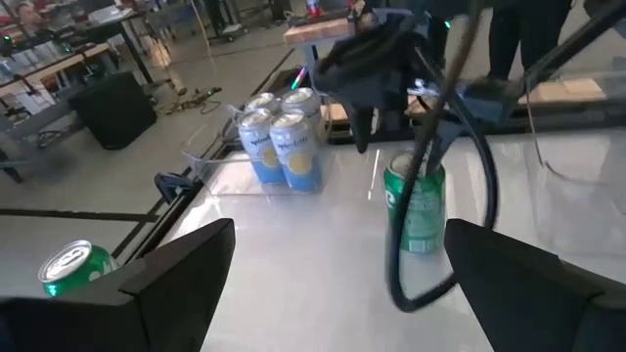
In this image, the depth of the spot at 101,178 is roughly 115 inches.
From the look of it, the spot at 568,191 is 16 inches from the camera.
As the crow flies, the spot at 592,129 to the spot at 568,191 is 6 inches.
Of the spot at 316,251 and the spot at 271,81, the camera is farther from the spot at 271,81.
The distance of the spot at 553,117 from the spot at 21,283 is about 111 inches.
Given the spot at 21,283 and the spot at 553,117, the farther one from the lens is the spot at 21,283.
As the crow flies, the spot at 271,81 to the spot at 101,178 is 82 inches.
The camera sees the spot at 592,129 at a depth of 19 inches.
